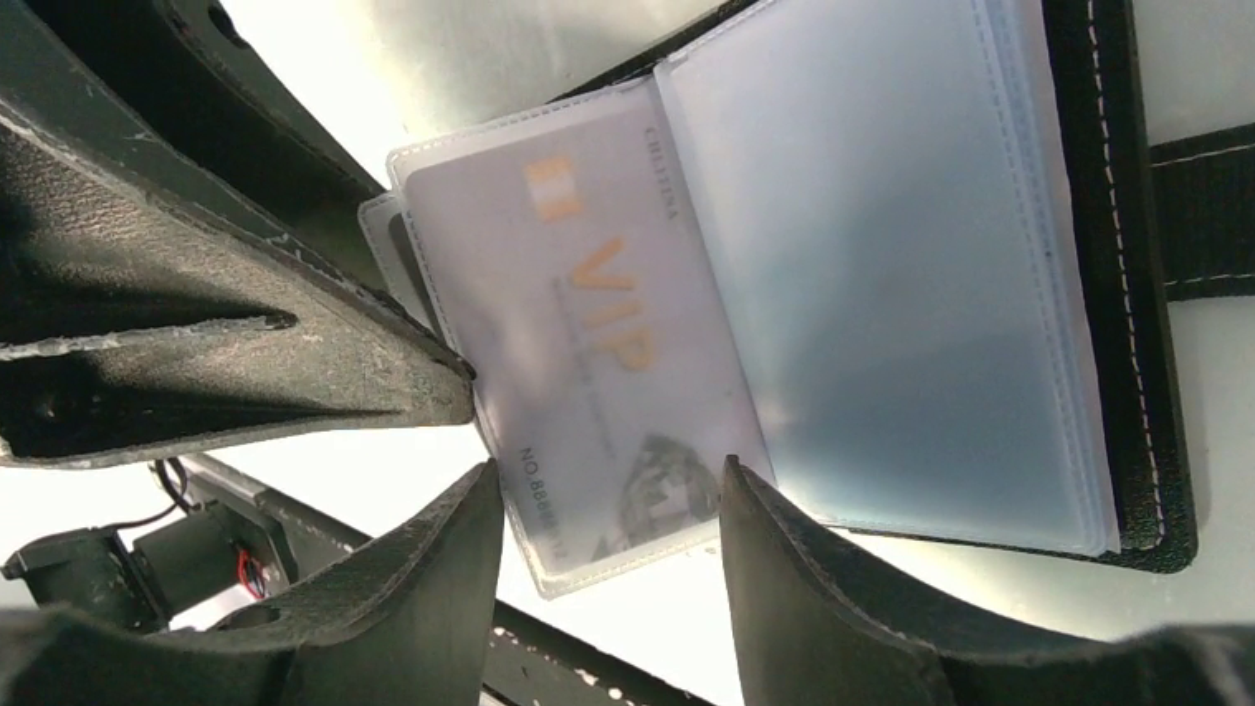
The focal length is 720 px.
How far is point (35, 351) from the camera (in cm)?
11.4
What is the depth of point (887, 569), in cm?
9.1
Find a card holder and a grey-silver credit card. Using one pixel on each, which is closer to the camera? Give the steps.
Card holder: at (1145, 331), depth ≈ 9.8 cm
Grey-silver credit card: at (607, 382), depth ≈ 14.2 cm
Depths: 9.8 < 14.2
Closer to the camera: card holder
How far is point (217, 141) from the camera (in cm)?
13.9
